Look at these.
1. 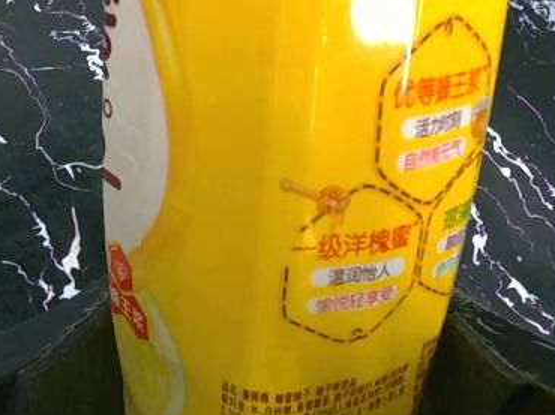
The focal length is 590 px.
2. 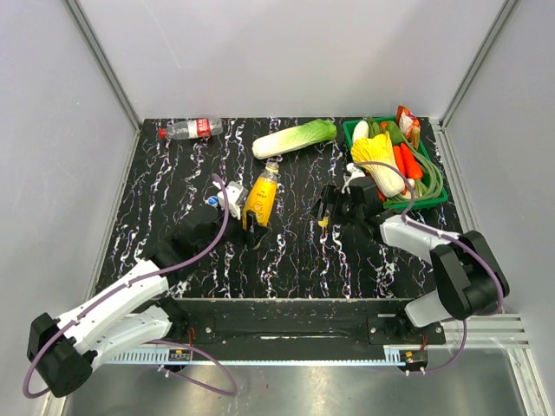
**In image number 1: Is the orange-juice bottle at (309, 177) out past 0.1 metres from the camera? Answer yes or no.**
No.

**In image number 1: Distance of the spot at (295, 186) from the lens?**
Roughly 0.071 metres.

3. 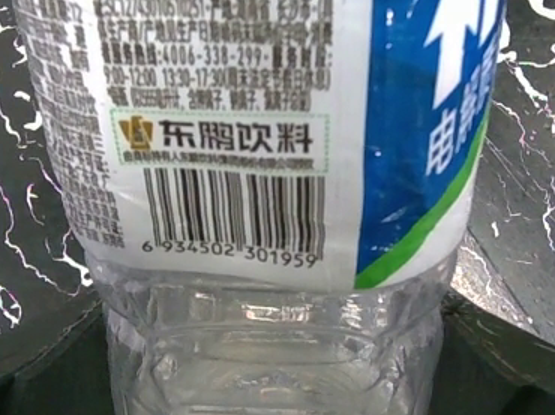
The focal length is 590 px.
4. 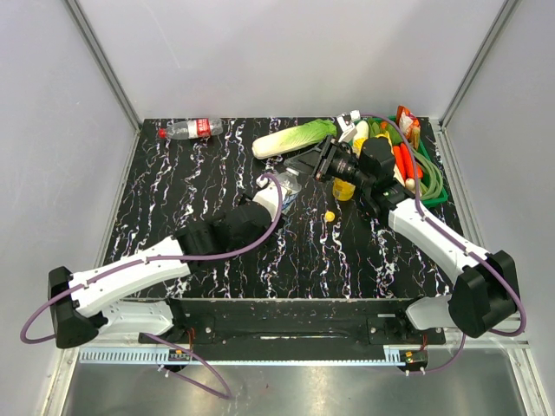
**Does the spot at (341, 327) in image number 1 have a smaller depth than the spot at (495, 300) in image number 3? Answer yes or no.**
Yes.

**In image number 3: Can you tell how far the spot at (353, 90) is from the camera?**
Roughly 0.066 metres.

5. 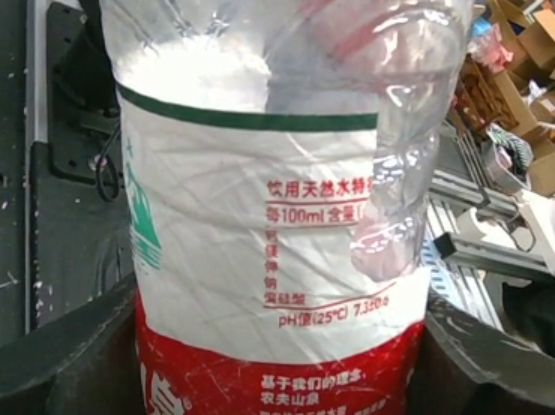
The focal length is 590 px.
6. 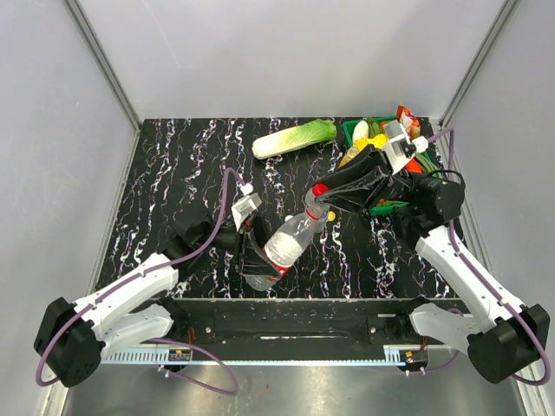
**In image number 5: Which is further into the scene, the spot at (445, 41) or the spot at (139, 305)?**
The spot at (139, 305).

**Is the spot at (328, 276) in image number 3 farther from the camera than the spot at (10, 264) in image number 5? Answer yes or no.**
No.

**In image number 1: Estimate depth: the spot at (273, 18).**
Roughly 0.064 metres.

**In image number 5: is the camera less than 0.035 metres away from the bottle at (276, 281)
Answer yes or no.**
No.

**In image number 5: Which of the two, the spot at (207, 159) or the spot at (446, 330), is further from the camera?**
The spot at (446, 330).

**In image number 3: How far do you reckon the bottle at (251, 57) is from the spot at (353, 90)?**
Roughly 0.012 metres.

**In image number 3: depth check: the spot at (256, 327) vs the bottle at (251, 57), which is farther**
The spot at (256, 327).

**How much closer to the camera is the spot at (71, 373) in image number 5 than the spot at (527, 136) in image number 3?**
0.261 metres.

